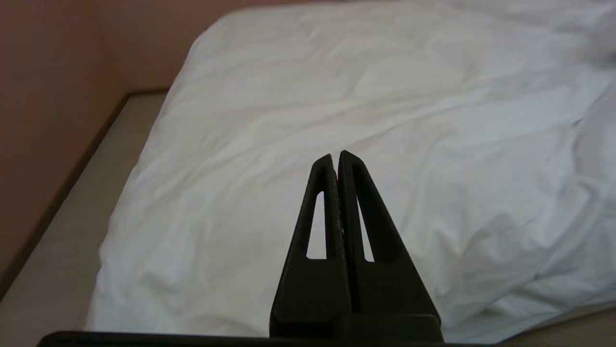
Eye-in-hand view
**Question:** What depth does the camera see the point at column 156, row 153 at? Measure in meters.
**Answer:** 0.524 m.

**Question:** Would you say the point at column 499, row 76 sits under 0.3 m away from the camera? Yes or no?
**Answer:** No.

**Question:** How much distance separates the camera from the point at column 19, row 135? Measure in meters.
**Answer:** 1.155 m.

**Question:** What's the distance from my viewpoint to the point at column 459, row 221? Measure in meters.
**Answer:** 0.374 m.

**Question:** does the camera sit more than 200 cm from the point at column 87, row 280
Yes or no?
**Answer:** No.

